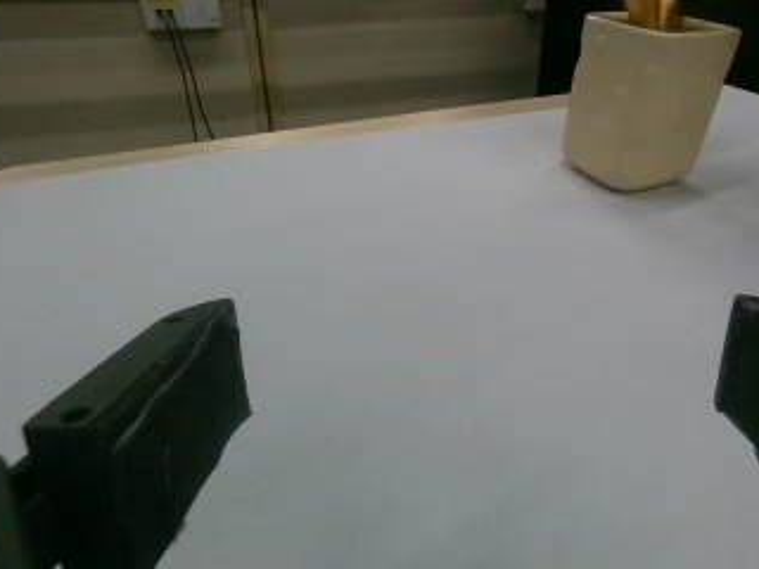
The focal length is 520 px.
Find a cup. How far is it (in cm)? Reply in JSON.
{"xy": [651, 74], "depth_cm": 32.4}
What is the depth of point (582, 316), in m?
0.259
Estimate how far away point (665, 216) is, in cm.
35.1
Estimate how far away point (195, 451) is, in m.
0.075
